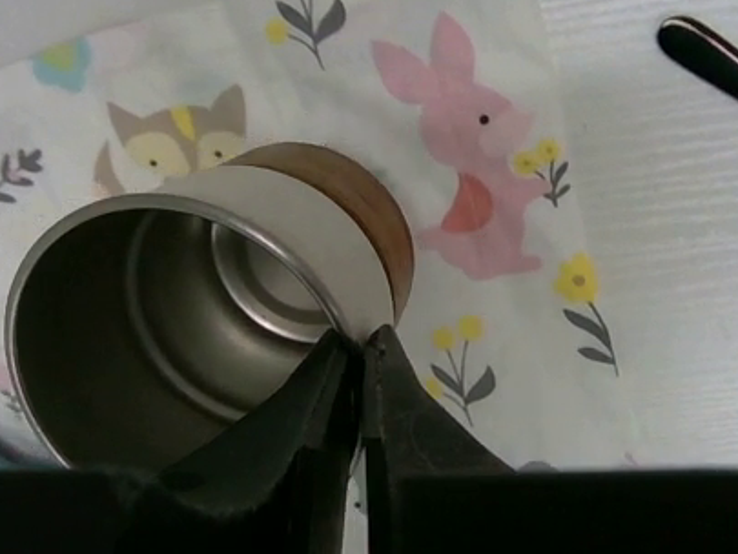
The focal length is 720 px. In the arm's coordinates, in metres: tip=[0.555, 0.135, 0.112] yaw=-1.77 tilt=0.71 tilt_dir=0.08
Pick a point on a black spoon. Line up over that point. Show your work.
Black spoon: at (687, 41)
Spot straight below the gripper: (361, 340)
Error right in the image: about 0.071 m
Error up in the image: about 0.064 m
Image right, in the arm's axes = (cos(yaw), sin(yaw)) = (cos(-1.77), sin(-1.77)) = (-0.198, -0.980)
Image up, in the arm's axes = (-sin(yaw), cos(yaw)) = (0.980, -0.198)
Move = error right * image right + error up * image up = 0.071 * (-0.198, -0.980) + 0.064 * (0.980, -0.198) = (0.049, -0.082) m
New position = tip + move = (0.555, 0.135) + (0.049, -0.082) = (0.604, 0.053) m
Distance to move = sqrt(0.049^2 + (-0.082)^2) = 0.096 m
Lined up to begin with (within 0.02 m)? 0.096 >= 0.02, so no
